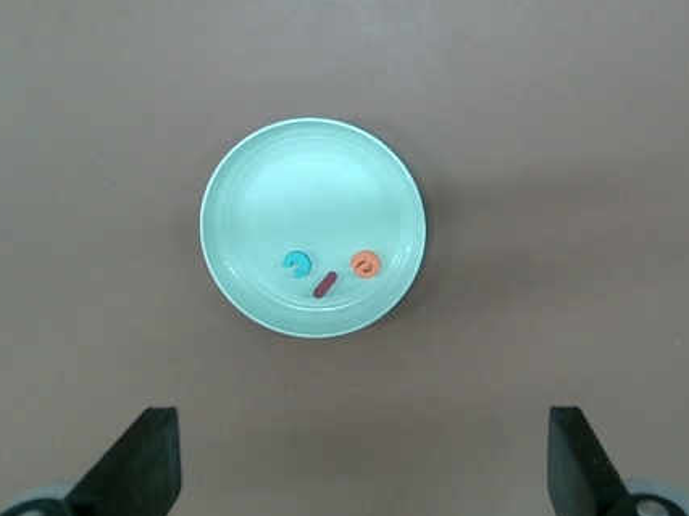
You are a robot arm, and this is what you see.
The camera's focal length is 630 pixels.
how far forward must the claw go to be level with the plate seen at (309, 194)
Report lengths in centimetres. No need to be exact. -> It's 40cm.
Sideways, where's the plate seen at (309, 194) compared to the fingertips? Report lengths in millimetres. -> Around 77mm left.
